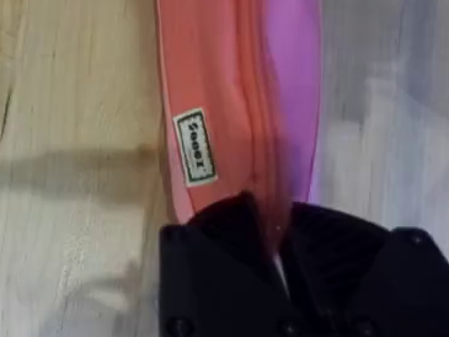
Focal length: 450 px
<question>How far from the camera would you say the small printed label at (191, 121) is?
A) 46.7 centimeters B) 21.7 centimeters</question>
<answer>B)</answer>
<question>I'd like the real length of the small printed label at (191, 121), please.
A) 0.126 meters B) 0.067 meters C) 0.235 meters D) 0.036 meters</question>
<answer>D)</answer>
